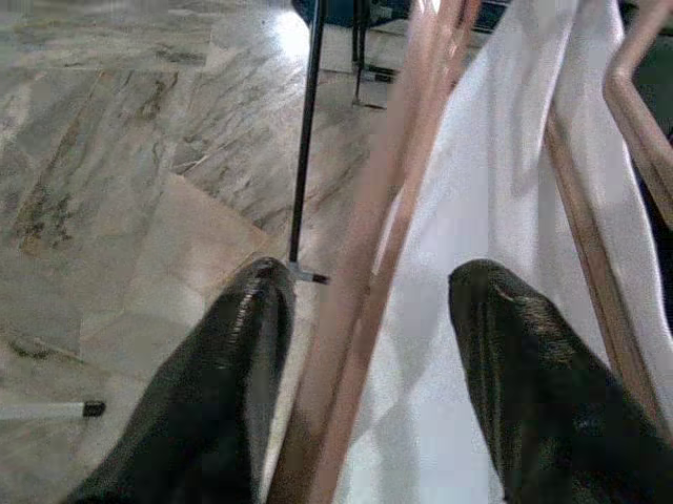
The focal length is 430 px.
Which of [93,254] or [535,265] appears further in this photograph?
[93,254]

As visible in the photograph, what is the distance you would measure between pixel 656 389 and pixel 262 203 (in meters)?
0.99

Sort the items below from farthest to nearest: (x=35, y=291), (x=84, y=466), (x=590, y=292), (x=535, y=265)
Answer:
1. (x=35, y=291)
2. (x=84, y=466)
3. (x=535, y=265)
4. (x=590, y=292)

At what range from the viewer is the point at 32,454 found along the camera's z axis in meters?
0.73

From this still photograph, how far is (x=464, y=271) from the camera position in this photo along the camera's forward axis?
0.10 metres

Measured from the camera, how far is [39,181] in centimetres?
105.6

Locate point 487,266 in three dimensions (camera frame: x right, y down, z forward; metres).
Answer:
(0.033, 0.004, 0.091)

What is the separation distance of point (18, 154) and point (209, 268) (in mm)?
631

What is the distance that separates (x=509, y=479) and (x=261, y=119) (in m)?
1.27

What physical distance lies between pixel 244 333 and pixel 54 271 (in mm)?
1039

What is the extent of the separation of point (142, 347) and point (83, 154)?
59.0cm

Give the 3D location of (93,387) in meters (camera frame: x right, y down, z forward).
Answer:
(-0.451, 0.260, 0.794)

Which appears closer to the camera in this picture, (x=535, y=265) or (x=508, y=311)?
(x=508, y=311)

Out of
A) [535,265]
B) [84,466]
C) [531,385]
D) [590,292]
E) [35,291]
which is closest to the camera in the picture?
[531,385]

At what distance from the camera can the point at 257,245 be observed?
991mm

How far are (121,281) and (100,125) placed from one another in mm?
532

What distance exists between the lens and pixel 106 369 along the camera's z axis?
0.82 meters

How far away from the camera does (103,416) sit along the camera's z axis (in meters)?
0.77

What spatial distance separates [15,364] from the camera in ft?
2.66

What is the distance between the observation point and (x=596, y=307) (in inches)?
5.87

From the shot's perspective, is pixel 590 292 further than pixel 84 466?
No

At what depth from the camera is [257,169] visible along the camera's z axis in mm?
1128

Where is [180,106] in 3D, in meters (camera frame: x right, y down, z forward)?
(-0.455, -0.421, 1.254)
